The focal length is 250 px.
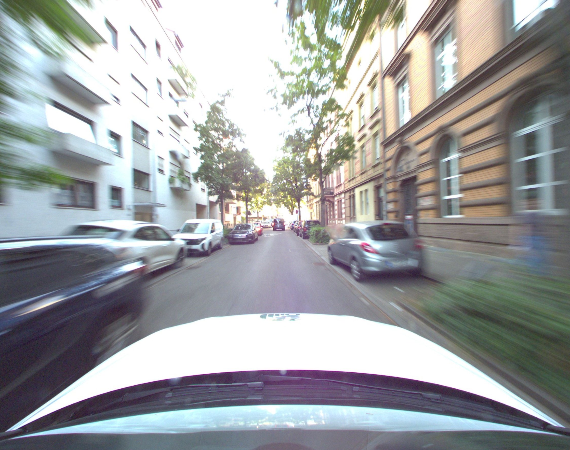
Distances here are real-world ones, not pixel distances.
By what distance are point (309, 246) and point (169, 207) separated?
11.1 metres

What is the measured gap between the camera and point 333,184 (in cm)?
2932

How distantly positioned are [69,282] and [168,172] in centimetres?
1809

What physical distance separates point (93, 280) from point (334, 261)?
23.5 feet

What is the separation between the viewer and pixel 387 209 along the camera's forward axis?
15.1 metres

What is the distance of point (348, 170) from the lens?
2358 cm

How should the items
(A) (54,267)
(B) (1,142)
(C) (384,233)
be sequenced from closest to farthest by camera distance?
(A) (54,267) < (B) (1,142) < (C) (384,233)

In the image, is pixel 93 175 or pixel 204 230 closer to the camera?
pixel 93 175

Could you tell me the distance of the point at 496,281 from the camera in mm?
2850

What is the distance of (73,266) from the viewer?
2.32m

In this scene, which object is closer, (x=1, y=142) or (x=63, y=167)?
(x=1, y=142)

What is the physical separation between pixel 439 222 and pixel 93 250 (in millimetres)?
11420

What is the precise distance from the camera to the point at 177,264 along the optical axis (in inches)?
343

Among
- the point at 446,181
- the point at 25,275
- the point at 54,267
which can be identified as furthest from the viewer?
the point at 446,181

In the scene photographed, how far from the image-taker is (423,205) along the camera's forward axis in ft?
37.4

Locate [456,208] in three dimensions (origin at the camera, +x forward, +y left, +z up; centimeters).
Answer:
(988, -669, 66)

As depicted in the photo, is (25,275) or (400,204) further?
(400,204)

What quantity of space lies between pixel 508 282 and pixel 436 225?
8892mm

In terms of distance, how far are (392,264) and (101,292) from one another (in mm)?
5048

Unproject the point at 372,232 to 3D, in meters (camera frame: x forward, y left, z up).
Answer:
(6.06, -2.11, -0.17)

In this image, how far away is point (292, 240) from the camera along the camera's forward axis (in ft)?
66.3

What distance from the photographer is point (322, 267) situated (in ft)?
27.9

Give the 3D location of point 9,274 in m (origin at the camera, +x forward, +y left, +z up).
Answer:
(1.76, 2.02, -0.36)
